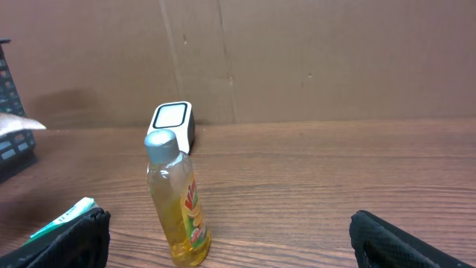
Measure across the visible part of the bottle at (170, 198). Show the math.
Actual span ≈ 4.6 cm
Edges: (154, 203), (197, 192)
Span in the image = sqrt((197 - 154)^2 + (203 - 192)^2) = 44 px
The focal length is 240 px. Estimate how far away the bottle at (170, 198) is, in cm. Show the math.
Distance from the camera = focal length * actual span / span in the image = 240 * 4.6 / 44 = 25.1 cm
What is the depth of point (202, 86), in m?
0.635
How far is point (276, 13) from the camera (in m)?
0.523
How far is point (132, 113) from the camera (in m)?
0.723
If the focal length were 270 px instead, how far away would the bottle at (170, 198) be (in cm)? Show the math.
Distance from the camera = focal length * actual span / span in the image = 270 * 4.6 / 44 = 28.2 cm
